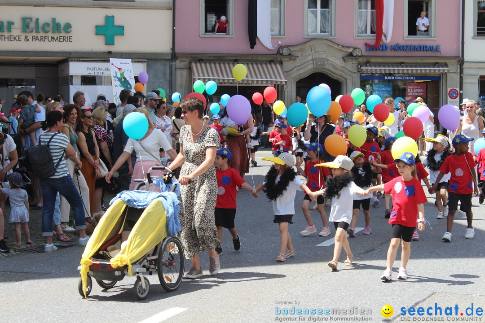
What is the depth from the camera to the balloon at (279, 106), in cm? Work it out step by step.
Edge pixels: (279, 100), (279, 115)
True size across the line of sight ≈ 38.2 cm
Apparent size = 115 - 100 = 15 px
Focal length ≈ 630 px
Depth = focal length · true size / apparent size = 630 · 38.2 / 15 = 1604.4 cm
